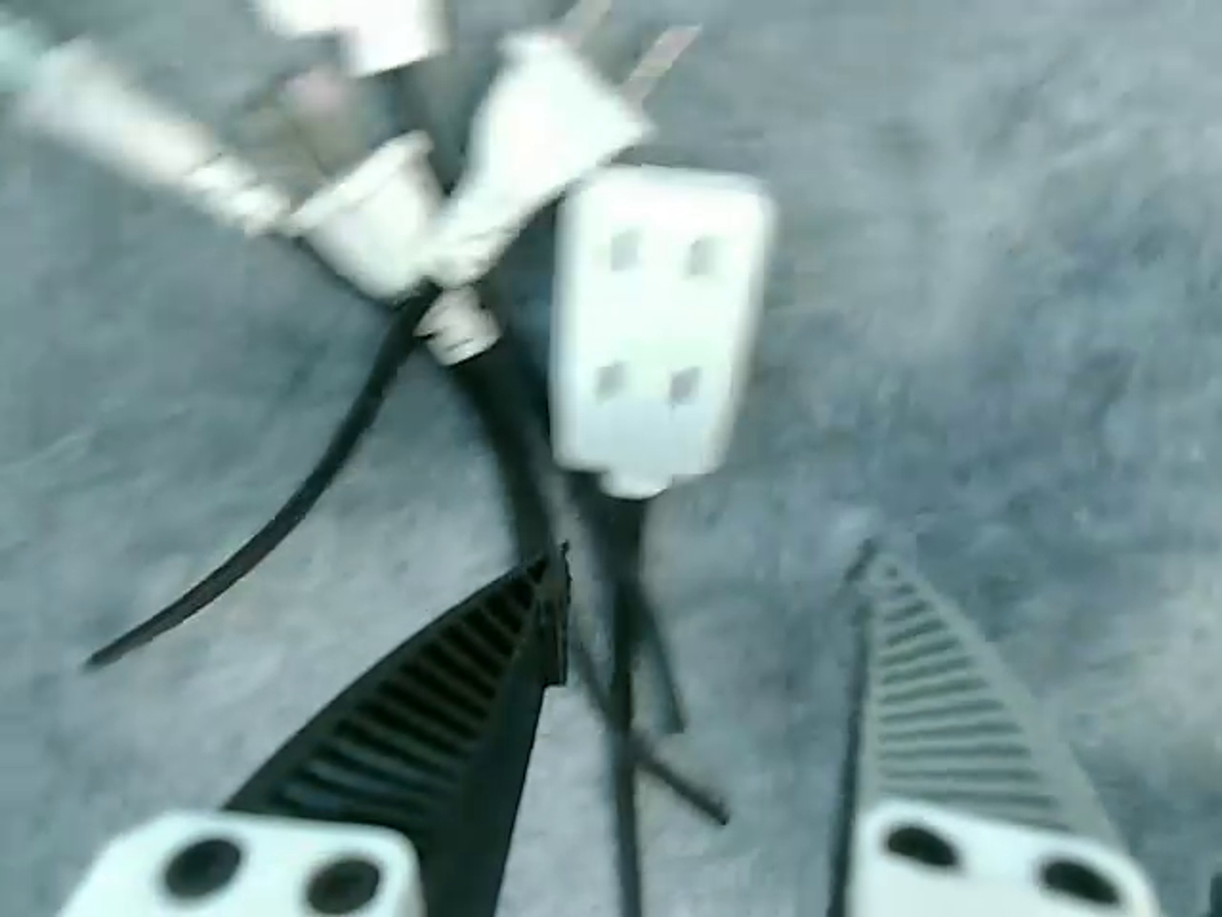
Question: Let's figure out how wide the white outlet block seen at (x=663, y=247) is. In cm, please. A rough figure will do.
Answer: approximately 4cm

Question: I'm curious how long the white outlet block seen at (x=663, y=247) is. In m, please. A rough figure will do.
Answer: approximately 0.06m

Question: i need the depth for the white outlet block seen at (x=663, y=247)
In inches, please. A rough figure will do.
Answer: approximately 6in

